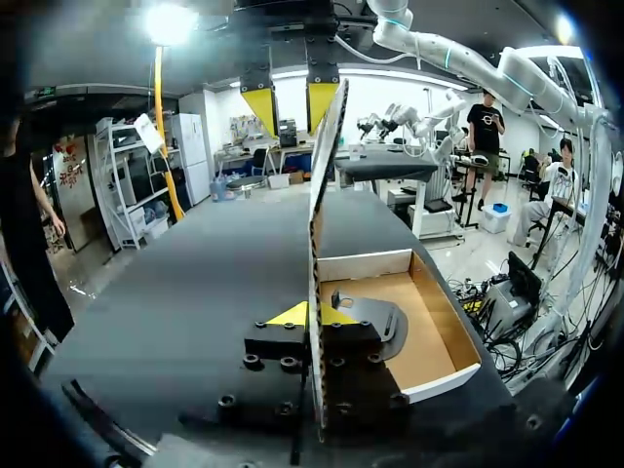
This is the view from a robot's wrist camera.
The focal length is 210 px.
The surface at [222, 151] lies at a distance from the surface at [239, 157] of about 0.520 metres.
The estimated distance from the surface at [354, 205] to the surface at [400, 361] is 0.447 metres.
The surface at [222, 151] appears at a camera distance of 4.276 metres.
The surface at [151, 187] has a depth from the camera of 2.486 metres.
